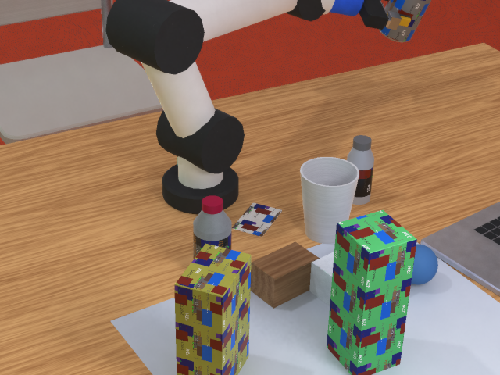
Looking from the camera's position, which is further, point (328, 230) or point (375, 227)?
point (328, 230)

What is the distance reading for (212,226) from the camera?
135.9cm

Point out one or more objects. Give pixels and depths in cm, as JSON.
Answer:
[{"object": "box", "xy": [369, 292], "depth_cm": 115.9}, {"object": "block", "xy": [282, 274], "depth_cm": 133.6}]

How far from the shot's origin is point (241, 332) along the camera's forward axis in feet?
3.970

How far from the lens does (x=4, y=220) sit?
1532mm

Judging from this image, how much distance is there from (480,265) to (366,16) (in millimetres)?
570

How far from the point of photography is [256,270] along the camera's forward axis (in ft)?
4.449

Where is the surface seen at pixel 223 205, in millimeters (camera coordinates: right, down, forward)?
(-43, 29, 1563)

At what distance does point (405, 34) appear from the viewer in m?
1.855

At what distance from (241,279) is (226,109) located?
773 mm

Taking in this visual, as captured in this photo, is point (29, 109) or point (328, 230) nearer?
point (328, 230)

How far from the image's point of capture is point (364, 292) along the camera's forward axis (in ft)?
3.795

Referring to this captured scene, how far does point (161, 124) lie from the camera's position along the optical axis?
153.8 centimetres

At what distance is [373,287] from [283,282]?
0.211 metres

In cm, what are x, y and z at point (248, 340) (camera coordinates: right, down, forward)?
(-0.3, 20.0, 124.5)

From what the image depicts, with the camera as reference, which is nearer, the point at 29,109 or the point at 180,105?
the point at 180,105

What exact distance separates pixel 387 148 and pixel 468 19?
8.339 feet

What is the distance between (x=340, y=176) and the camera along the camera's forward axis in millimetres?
1506
